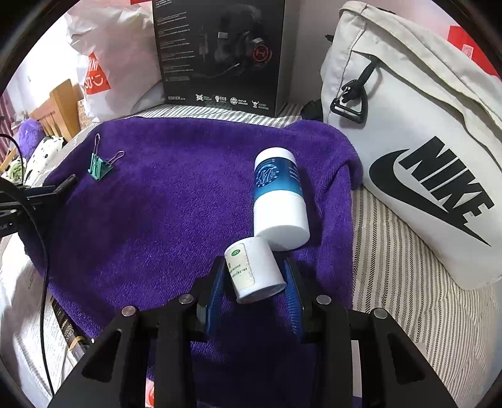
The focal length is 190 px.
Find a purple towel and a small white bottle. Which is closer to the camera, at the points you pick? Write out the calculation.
Purple towel: pixel (133, 237), depth ≈ 13.6 cm
Small white bottle: pixel (279, 208), depth ≈ 11.3 cm
Compare the depths: 11.3 < 13.6
Answer: small white bottle
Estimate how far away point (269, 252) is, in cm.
11.1
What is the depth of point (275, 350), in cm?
9.6
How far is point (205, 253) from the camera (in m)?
0.131
